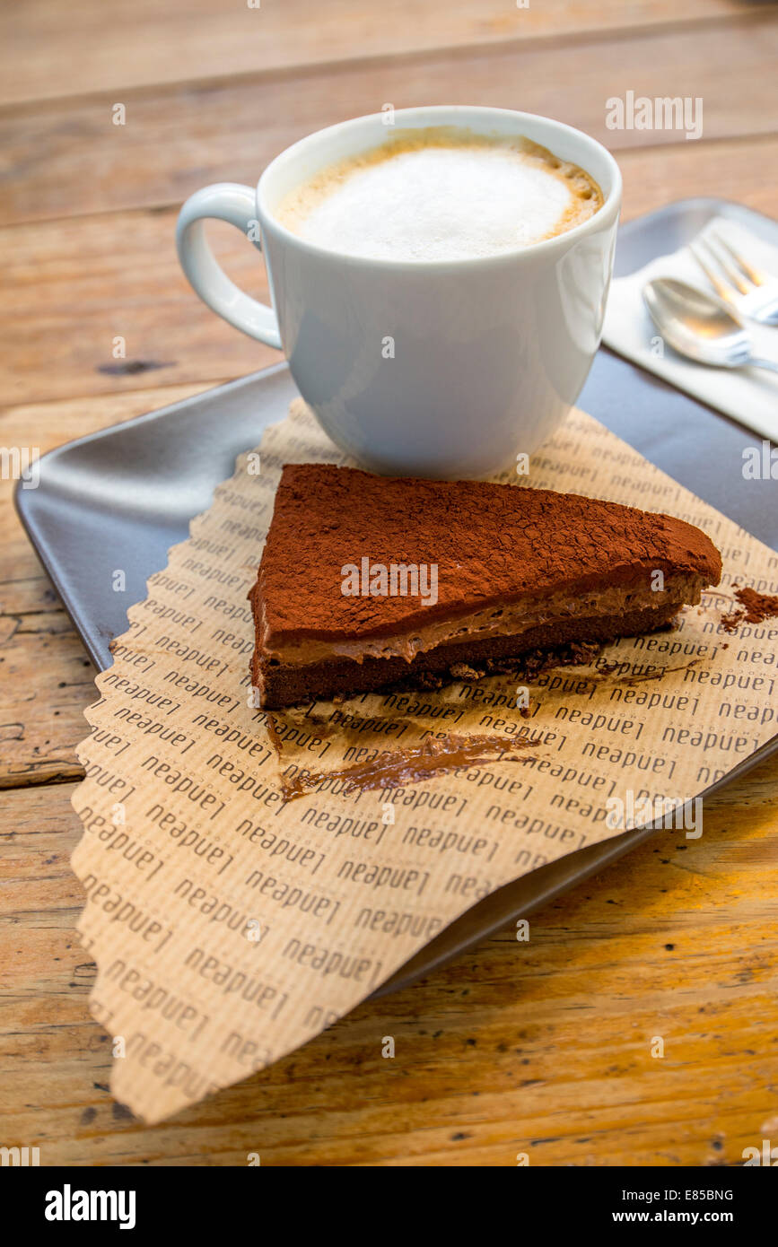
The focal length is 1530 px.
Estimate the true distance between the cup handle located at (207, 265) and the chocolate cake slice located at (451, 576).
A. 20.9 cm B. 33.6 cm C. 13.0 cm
C.
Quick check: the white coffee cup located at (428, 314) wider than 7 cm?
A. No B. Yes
B.
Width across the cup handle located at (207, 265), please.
2.2 cm
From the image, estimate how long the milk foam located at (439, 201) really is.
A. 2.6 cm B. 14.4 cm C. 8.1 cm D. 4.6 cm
C.
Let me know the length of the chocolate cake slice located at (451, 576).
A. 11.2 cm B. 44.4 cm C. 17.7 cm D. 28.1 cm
A.
